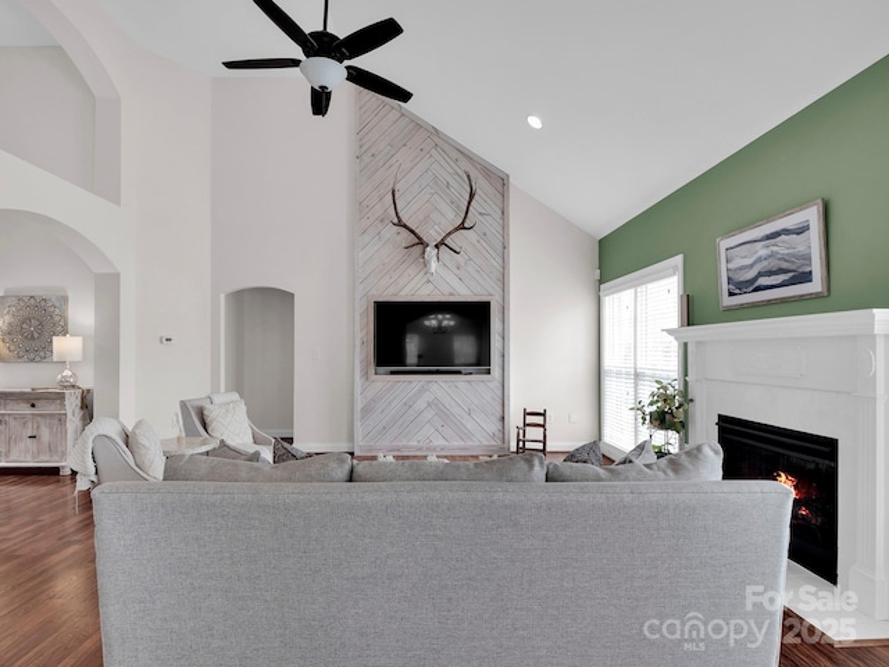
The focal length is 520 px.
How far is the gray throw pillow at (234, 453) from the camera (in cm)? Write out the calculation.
Opposite edges: (208, 451), (262, 459)
Actual span ≈ 22.6 cm
Span in the image = √((262 - 208)² + (459 - 451)²) = 55 px
Depth = focal length · actual span / span in the image = 520 · 22.6 / 55 = 213.7 cm
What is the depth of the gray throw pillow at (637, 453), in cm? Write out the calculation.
Opposite edges: (615, 465), (654, 450)
Actual span ≈ 17.0 cm
Span in the image = √((654 - 615)² + (465 - 450)²) = 42 px
Depth = focal length · actual span / span in the image = 520 · 17.0 / 42 = 210.5 cm
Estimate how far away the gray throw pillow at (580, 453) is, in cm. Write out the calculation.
Opposite edges: (563, 458), (602, 463)
Actual span ≈ 16.7 cm
Span in the image = √((602 - 563)² + (463 - 458)²) = 39 px
Depth = focal length · actual span / span in the image = 520 · 16.7 / 39 = 222.7 cm
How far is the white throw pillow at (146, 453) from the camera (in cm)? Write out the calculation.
Opposite edges: (136, 422), (161, 480)
Actual span ≈ 38.2 cm
Span in the image = √((161 - 136)² + (480 - 422)²) = 63 px
Depth = focal length · actual span / span in the image = 520 · 38.2 / 63 = 315.3 cm
